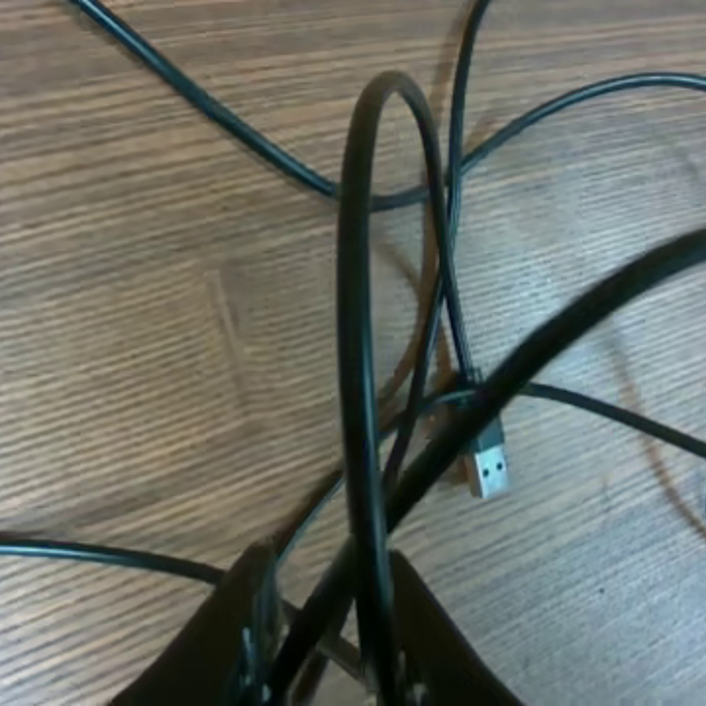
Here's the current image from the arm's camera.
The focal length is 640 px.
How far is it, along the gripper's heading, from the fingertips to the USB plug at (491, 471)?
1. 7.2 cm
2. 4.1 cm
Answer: 1
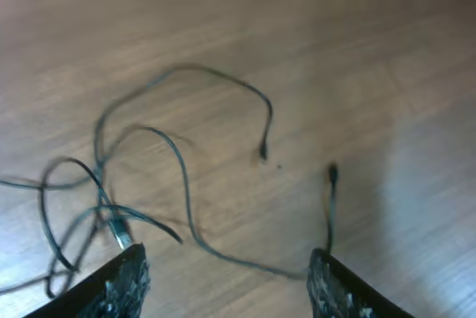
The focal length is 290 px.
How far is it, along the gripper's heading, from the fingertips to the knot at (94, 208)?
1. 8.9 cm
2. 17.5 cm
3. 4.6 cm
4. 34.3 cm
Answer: 2
